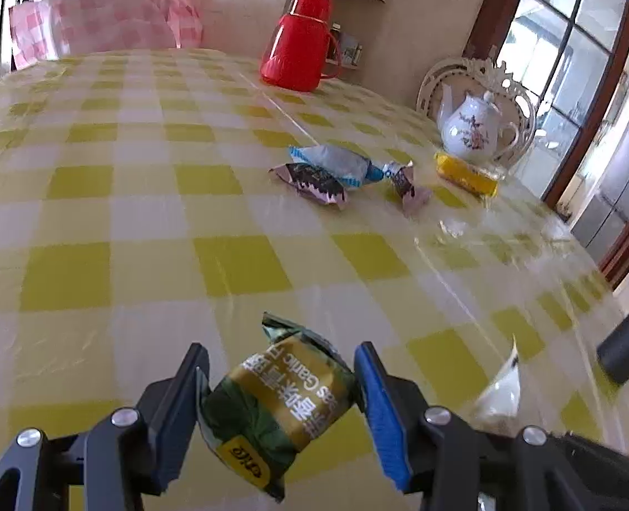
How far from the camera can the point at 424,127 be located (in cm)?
83.3

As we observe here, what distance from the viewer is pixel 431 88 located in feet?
4.41

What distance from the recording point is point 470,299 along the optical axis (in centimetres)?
28.4

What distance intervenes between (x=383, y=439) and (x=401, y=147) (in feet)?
1.91

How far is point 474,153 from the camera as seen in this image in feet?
2.14

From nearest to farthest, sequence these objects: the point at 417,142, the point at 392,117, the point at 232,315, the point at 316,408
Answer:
1. the point at 316,408
2. the point at 232,315
3. the point at 417,142
4. the point at 392,117

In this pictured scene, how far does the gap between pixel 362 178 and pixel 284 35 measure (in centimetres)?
50.5

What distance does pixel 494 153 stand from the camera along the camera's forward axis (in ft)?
2.17

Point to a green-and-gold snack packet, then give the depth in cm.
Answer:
(276, 410), 9.3 cm

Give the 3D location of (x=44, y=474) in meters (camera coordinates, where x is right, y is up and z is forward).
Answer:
(-0.055, -0.046, 0.044)

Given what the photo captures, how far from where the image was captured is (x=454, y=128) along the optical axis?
0.66 metres

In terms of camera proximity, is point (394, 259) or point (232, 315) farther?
point (394, 259)

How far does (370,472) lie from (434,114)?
1542mm

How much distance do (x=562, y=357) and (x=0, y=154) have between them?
1.977 feet

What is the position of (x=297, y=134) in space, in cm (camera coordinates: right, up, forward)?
(-2.1, 17.0, 46.1)

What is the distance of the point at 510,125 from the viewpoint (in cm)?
62.4

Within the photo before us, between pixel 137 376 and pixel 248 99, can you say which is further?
pixel 248 99

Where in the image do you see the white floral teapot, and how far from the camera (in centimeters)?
(476,129), 62.9 centimeters

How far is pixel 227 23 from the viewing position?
114.9 centimetres
